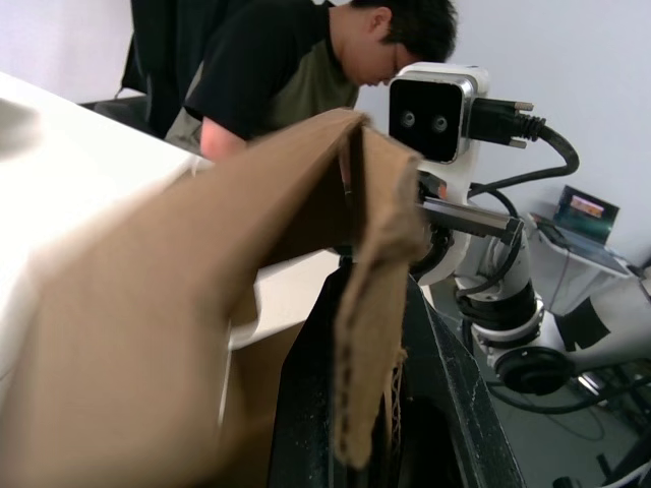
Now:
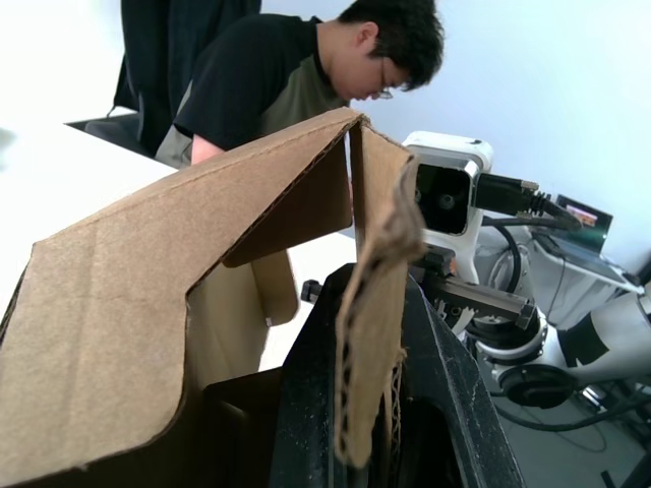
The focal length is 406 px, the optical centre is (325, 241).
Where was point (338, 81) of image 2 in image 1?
[349, 67]
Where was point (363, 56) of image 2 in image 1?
[376, 42]
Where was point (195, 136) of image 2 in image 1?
[205, 119]
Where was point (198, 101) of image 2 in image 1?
[209, 84]
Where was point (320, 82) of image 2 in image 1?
[332, 67]
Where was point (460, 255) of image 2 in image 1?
moved
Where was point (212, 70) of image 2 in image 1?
[222, 53]
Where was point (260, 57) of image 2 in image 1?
[272, 40]
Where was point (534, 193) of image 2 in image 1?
moved
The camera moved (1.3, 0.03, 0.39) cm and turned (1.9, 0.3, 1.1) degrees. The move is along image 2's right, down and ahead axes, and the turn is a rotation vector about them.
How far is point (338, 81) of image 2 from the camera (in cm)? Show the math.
Same point in image 1: (349, 67)
Lens distortion: small
Corrected for the turn = (349, 67) rotated by (-1.9, -0.3, -1.1) degrees = (343, 82)
Shift in x = 343 - 338 = 5 px, too small to triangulate
Depth by eye ≈ 95.6 cm
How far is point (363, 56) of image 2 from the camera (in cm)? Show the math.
Same point in image 1: (376, 42)
Lens distortion: small
Corrected for the turn = (376, 42) rotated by (-1.9, -0.3, -1.1) degrees = (369, 58)
Shift in x = 369 - 363 = 6 px, too small to triangulate
Depth by eye ≈ 90.2 cm
